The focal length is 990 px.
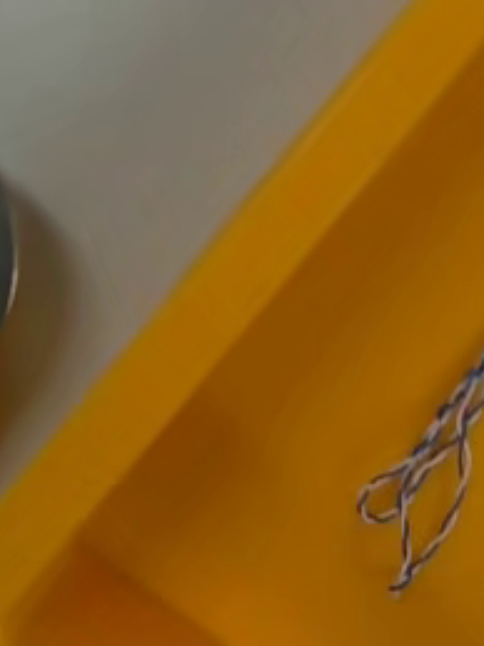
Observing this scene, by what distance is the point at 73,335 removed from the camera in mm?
269

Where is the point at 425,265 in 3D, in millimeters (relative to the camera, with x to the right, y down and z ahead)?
(50, -16, 267)

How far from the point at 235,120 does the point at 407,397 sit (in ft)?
0.29

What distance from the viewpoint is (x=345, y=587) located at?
0.910 feet

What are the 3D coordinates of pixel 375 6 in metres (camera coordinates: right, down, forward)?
(0.036, -0.085, 0.261)

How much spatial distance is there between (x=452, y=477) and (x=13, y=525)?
0.12 metres

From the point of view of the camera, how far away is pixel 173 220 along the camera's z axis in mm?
266

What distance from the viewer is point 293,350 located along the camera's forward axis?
26.9 cm

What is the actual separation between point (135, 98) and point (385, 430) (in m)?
0.11

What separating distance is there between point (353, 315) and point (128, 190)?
0.07m

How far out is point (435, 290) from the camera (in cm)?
26.8

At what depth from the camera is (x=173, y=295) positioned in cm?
20.3

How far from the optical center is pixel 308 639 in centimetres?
27.9

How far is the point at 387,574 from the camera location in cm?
27.7

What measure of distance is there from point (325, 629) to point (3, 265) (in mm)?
135

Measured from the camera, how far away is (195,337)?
203mm

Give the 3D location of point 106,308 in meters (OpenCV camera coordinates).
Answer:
(-0.036, -0.004, 0.268)

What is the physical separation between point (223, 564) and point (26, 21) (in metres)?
0.15
